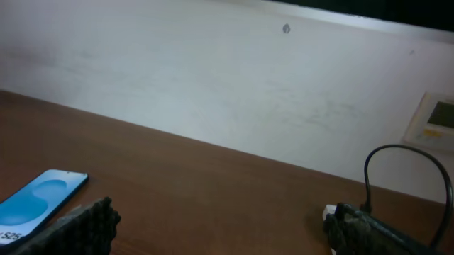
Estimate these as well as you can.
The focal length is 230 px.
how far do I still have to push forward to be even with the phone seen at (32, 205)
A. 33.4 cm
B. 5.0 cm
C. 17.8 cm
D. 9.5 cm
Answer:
C
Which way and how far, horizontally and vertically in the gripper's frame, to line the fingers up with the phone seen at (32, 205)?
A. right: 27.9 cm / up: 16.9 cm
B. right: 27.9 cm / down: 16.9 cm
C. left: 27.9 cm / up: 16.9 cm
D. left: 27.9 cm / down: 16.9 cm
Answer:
D
